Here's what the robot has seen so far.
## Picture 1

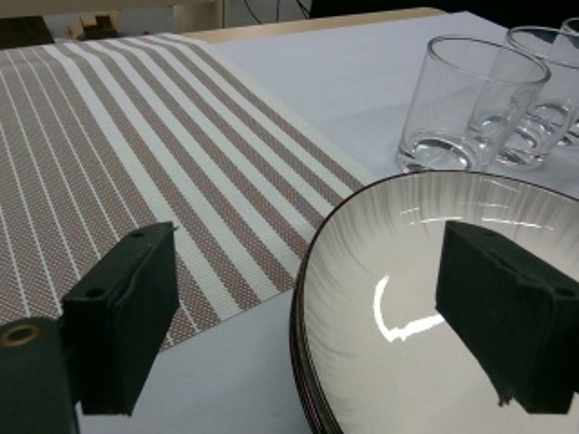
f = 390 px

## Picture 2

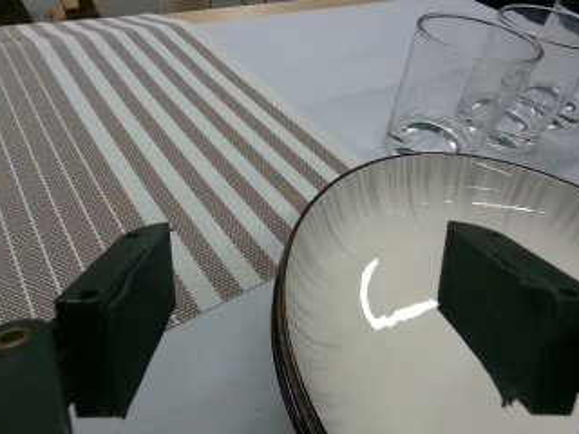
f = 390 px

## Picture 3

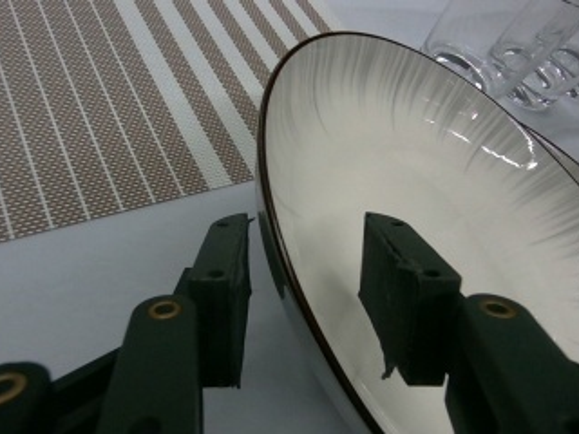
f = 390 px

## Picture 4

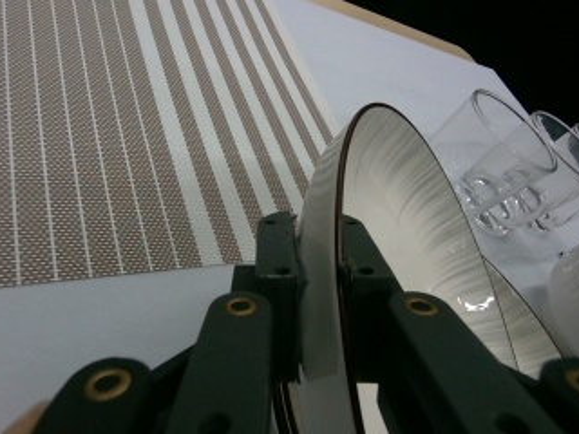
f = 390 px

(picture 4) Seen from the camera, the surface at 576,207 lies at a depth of 360 mm.
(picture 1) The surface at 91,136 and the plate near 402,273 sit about 237 mm from each other.
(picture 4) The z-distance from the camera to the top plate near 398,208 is 194 mm.
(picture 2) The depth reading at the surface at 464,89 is 231 mm.
